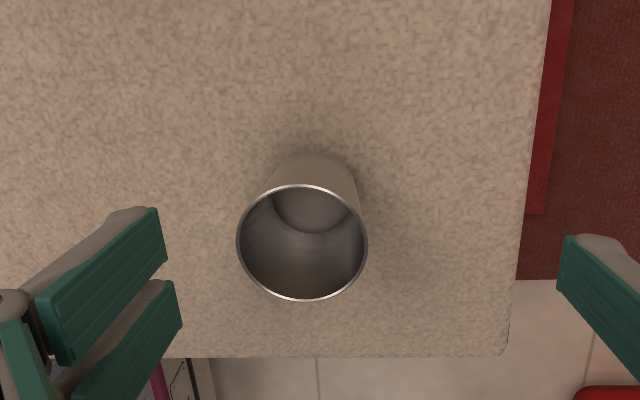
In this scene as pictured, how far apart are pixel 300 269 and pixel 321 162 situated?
0.067 meters

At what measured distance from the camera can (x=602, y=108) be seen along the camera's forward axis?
0.710 metres

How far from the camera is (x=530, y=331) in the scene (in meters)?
0.895

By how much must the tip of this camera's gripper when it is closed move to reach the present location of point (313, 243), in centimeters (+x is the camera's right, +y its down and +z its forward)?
(-1.6, 0.9, 15.3)

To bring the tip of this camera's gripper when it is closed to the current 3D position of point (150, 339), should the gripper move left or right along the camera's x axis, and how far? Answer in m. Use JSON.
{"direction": "left", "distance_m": 0.061}

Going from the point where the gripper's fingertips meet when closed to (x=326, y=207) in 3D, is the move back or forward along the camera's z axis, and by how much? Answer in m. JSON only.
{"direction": "forward", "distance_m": 0.156}

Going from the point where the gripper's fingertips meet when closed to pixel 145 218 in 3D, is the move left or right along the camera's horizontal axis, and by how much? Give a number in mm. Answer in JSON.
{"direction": "left", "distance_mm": 62}

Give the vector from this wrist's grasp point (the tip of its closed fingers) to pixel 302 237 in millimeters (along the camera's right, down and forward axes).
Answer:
(-24, 6, 159)

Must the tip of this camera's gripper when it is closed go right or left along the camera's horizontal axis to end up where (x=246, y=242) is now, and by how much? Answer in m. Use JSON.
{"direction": "left", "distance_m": 0.053}

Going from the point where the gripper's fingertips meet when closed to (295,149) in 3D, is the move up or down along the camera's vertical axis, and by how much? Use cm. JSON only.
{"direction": "up", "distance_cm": 5.5}

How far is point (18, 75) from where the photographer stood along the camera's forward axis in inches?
10.83

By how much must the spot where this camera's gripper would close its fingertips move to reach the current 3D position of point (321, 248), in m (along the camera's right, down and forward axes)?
(-0.011, 0.012, 0.146)

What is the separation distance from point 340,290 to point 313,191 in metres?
0.080

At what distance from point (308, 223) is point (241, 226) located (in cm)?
8.2

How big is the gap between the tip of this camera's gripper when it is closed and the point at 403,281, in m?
0.196

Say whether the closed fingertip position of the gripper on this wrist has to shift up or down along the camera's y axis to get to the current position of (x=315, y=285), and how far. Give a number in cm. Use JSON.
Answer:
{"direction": "down", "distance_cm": 2.9}

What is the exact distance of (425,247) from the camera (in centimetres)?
30.4

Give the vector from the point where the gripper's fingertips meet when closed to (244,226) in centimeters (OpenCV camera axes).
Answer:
(-5.3, -0.6, 9.5)

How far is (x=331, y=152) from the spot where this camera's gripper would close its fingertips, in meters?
0.160

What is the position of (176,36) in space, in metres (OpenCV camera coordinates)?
(-0.089, -0.102, 0.260)
